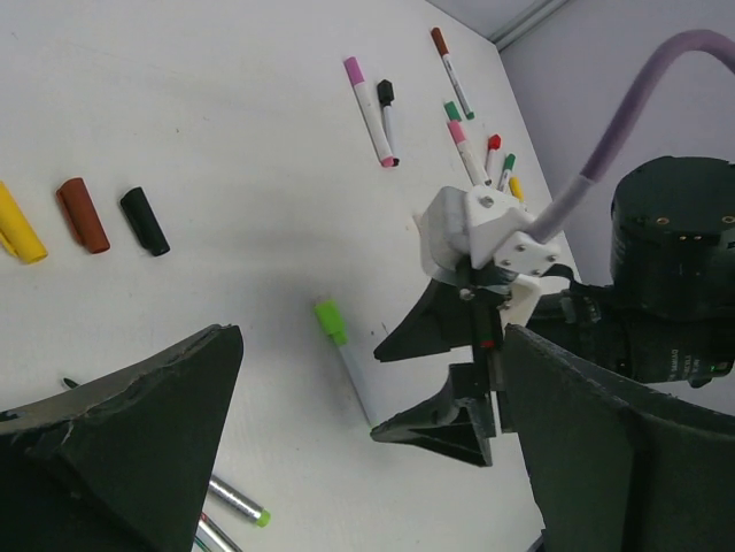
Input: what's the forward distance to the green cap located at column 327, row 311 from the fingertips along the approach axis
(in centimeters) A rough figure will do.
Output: Estimated 12 centimeters.
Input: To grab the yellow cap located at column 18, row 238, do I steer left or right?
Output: Should be left.
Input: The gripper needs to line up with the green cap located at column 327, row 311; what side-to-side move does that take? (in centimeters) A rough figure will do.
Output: 3 centimeters left, roughly.
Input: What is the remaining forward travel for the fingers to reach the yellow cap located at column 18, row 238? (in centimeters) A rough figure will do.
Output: About 7 centimeters along the axis.
